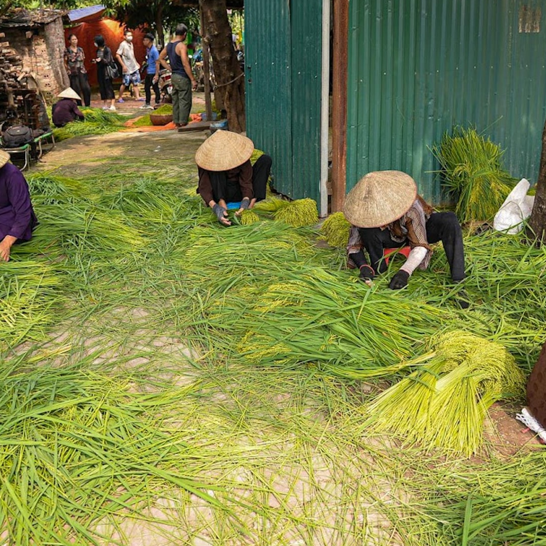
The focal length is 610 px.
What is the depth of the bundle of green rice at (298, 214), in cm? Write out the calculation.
Endpoints: (273, 216), (317, 210)
Physical size ≈ 39.5 cm
Size in pixels = √((317 − 273)² + (216 − 210)²) = 44 px
Distance from the camera = focal length × physical size ÷ size in pixels = 610 × 39.5 ÷ 44 = 547.6 cm
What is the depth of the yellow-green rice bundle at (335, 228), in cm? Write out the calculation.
Endpoints: (338, 211), (338, 248)
Physical size ≈ 29.3 cm
Size in pixels = 248 − 211 = 37 px
Distance from the camera = focal length × physical size ÷ size in pixels = 610 × 29.3 ÷ 37 = 483.1 cm
